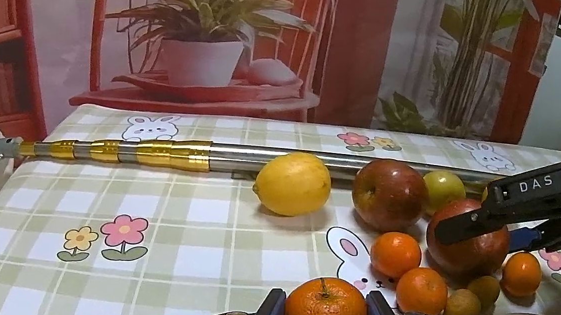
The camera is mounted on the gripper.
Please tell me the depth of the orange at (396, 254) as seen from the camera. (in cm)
26.6 centimeters

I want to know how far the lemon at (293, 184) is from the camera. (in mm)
296 millimeters

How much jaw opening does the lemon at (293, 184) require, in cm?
6.2 centimeters

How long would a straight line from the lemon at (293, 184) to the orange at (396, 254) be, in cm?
9.7 centimeters

